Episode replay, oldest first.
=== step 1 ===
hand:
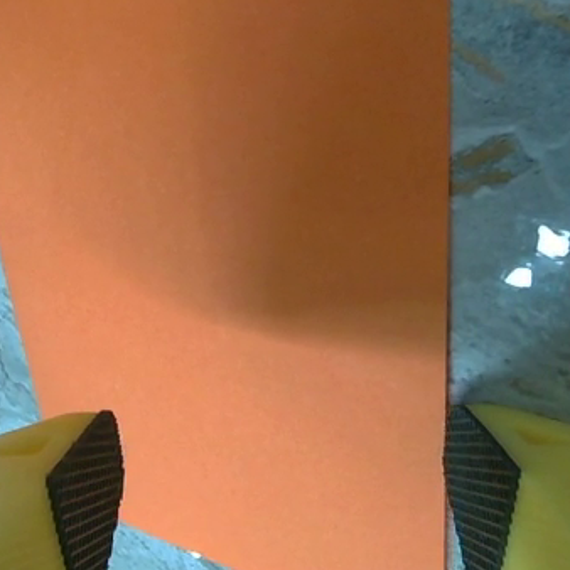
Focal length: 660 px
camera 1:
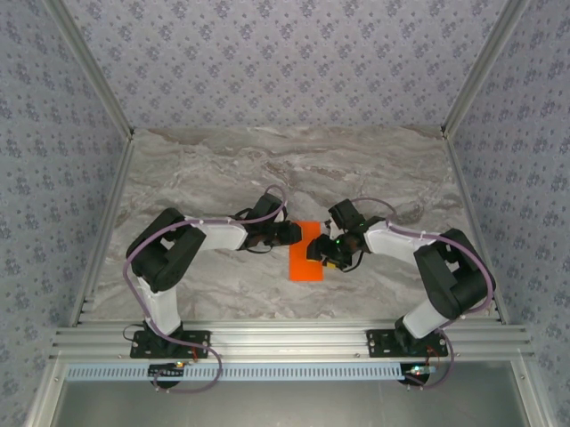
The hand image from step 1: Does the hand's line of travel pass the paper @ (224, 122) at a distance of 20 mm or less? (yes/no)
No
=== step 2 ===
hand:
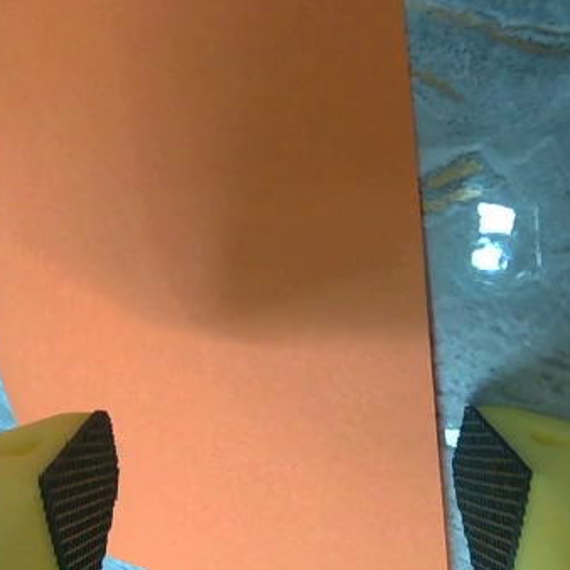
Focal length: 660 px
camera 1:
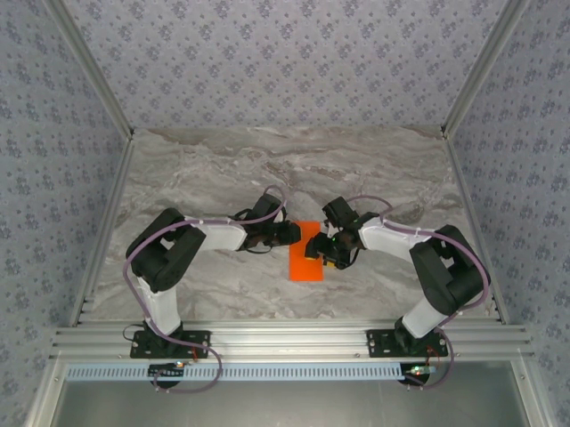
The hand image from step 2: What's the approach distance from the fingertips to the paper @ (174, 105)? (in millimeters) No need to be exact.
19
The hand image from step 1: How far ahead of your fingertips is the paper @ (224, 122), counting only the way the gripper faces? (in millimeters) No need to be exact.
20
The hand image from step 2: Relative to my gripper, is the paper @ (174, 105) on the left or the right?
left
